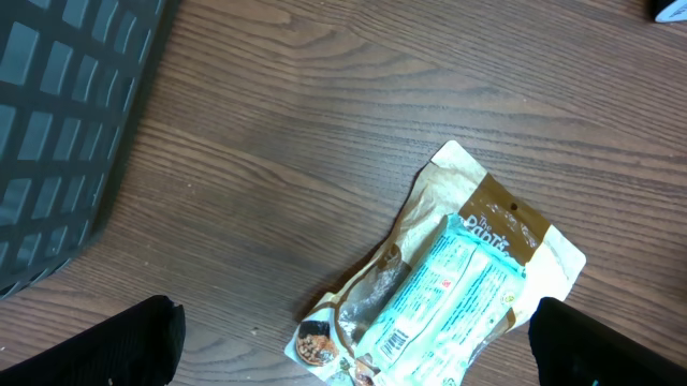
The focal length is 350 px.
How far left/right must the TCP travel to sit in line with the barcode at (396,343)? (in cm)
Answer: 3.8 right
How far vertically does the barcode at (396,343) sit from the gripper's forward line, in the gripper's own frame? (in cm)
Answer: 13.9 down
